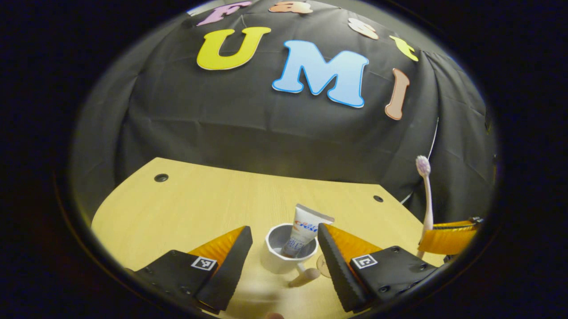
How much greater is the camera distance to the spot at pixel (394,177) than to the white-and-blue toothpaste tube at (305,231) (centimeters)? Just the number. Answer: 59.3
Find the distance between the spot at pixel (256,262) and the camera. Use centimeters. Just the number. Answer: 20.6
Camera distance of the spot at pixel (288,114) (centimeters)? Just the number. Answer: 52.5
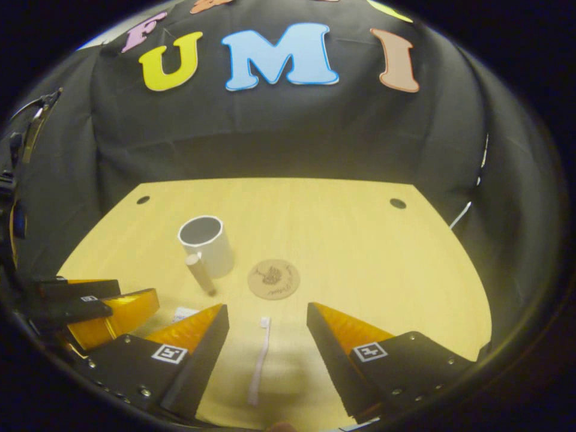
How much greater is the camera distance to the spot at pixel (215,204) than to the spot at pixel (183,228) (centimeters)? Just the number. Answer: 23.1
Find the distance between the coaster at (273,279) and the camera. Use centimeters. Just the number. Answer: 27.8
Camera distance of the cup at (205,245) (centimeters)? Just the number. Answer: 23.1
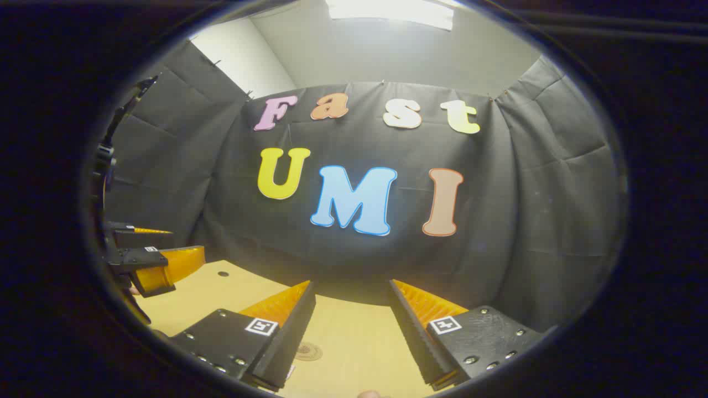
How much greater is the camera distance to the spot at pixel (333,115) than to the spot at pixel (402,234) (centimeters)? Just the number. Answer: 20.4
Find the distance between the spot at pixel (338,112) and the camera. Use centimeters. Just the number. Answer: 83.6
Camera distance of the spot at pixel (267,291) (centimeters)? Just the number. Answer: 57.5
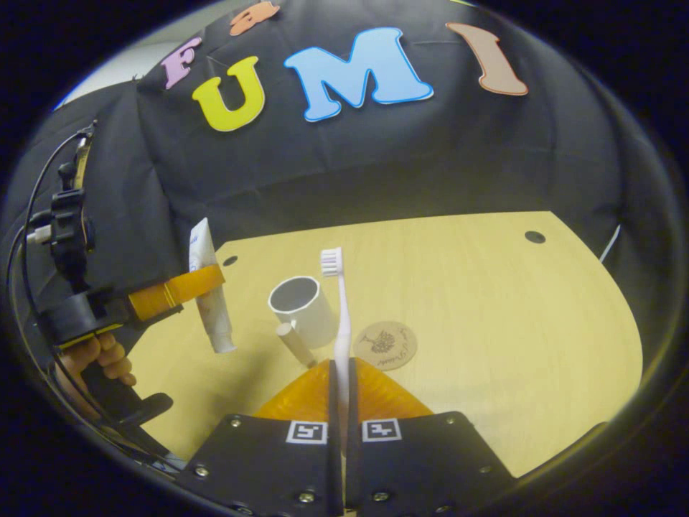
How much greater is the camera distance to the spot at pixel (283,250) than to the spot at pixel (477,329) (centimeters)? Just the number. Answer: 36.8
Find the distance between the round coaster at (385,344) and the camera. Use centimeters. Just the number. Answer: 26.7
Camera distance of the spot at pixel (438,311) (centimeters)? Just the number. Answer: 30.2
